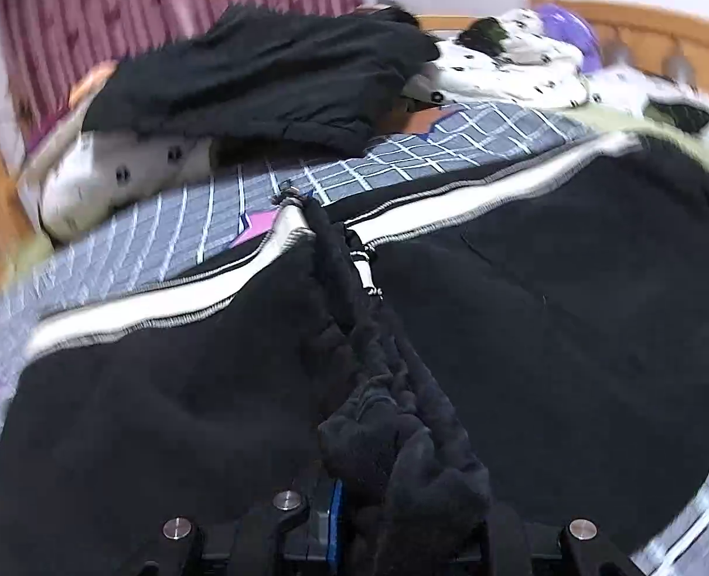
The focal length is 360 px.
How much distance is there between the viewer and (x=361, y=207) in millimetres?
276

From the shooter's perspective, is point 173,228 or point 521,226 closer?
point 521,226

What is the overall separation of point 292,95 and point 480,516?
48.7 centimetres

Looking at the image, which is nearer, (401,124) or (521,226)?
(521,226)

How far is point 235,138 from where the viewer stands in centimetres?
42.7

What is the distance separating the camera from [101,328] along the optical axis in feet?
0.652

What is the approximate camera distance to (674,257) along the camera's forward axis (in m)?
0.167

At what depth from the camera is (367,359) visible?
13.1cm

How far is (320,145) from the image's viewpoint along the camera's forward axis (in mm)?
429

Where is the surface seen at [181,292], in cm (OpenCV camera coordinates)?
(-11.5, 0.0, 22.0)

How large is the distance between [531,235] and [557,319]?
7.8 cm

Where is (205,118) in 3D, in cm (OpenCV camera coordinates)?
(-20.2, -23.6, 42.2)

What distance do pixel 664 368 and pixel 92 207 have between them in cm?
74.0

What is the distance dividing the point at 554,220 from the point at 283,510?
240 mm

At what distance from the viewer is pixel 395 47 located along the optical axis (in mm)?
452

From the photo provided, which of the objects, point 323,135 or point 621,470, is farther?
point 323,135

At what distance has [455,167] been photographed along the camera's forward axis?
363 millimetres

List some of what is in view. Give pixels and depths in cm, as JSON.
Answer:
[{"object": "checked quilt", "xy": [162, 227], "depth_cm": 41.6}, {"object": "pants", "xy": [560, 331], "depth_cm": 15.1}]
